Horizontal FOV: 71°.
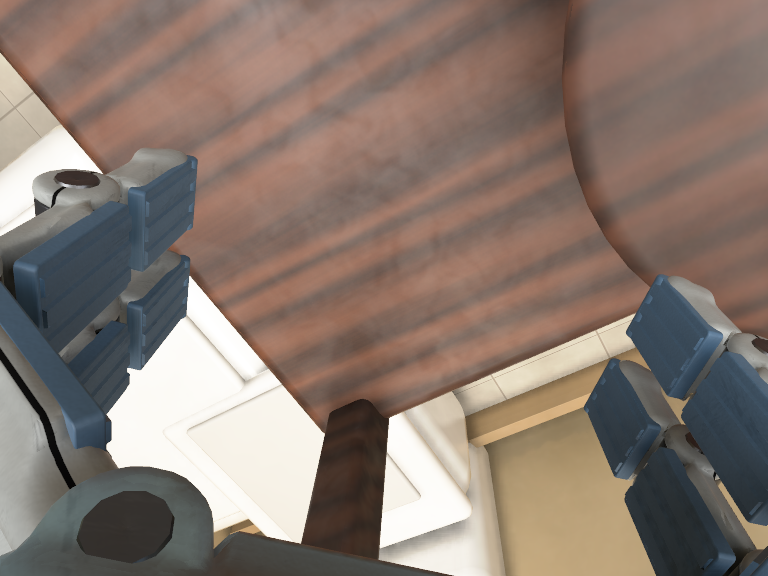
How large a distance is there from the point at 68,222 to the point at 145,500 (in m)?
0.061

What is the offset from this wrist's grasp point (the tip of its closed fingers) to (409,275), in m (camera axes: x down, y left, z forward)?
(-0.012, -0.015, 0.319)

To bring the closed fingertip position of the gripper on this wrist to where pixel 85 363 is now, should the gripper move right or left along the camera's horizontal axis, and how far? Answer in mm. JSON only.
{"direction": "left", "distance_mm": 65}

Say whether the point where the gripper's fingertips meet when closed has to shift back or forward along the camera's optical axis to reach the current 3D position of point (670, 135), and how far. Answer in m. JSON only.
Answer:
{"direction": "forward", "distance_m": 0.067}

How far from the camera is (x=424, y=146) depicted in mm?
414

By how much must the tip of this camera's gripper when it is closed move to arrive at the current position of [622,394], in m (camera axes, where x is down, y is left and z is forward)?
(0.026, -0.056, -0.005)

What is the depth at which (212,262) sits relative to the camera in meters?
0.473

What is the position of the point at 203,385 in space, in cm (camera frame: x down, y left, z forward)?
(19.5, 36.1, 108.5)

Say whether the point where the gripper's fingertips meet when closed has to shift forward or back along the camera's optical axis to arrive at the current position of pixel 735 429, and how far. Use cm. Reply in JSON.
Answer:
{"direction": "back", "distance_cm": 4.6}

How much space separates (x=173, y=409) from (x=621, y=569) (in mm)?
980

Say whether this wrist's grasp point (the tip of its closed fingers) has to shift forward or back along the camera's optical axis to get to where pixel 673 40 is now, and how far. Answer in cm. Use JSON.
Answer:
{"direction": "forward", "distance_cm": 5.1}

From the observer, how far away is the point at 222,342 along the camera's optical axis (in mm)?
1063

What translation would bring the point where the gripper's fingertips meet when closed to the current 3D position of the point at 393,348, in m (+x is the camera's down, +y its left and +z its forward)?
(0.055, -0.002, 0.357)

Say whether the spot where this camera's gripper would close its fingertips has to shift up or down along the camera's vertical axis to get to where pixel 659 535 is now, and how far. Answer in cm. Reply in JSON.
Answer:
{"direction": "down", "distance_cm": 5.2}

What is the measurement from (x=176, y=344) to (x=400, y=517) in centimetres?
62.4

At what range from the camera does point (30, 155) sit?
0.932 meters

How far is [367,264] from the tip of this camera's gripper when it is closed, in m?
0.318

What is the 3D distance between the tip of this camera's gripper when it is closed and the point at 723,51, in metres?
0.157

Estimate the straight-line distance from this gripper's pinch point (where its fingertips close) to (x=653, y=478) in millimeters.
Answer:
73

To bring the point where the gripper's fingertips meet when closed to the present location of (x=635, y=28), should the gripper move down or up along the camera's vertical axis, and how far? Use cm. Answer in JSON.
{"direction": "up", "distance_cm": 9.7}
